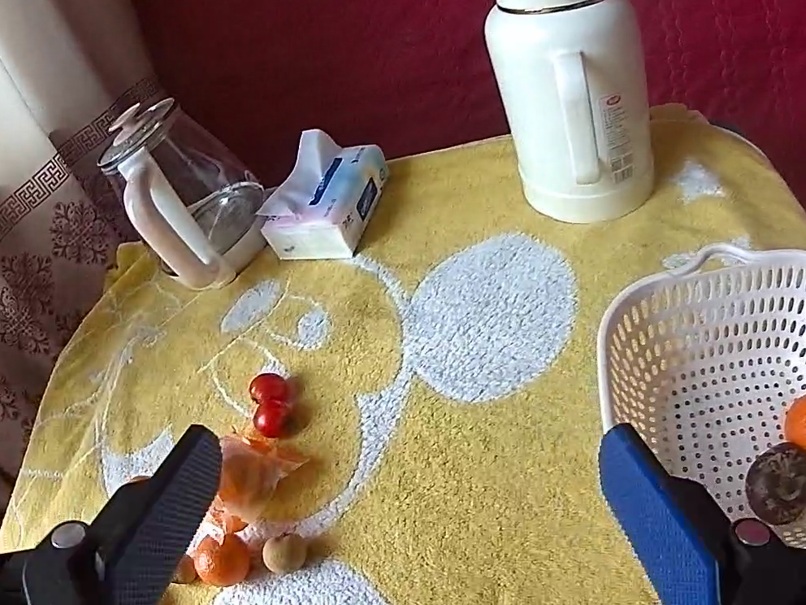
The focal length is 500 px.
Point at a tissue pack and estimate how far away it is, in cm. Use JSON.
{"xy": [318, 214], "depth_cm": 45.7}
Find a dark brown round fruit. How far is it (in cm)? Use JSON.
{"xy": [778, 481], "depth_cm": 18.9}
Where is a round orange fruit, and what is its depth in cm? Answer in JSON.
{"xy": [223, 559], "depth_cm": 26.6}
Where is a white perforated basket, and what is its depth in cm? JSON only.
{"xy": [706, 357], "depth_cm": 26.7}
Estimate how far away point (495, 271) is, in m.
0.396
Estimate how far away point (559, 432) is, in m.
0.288
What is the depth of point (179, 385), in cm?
43.2
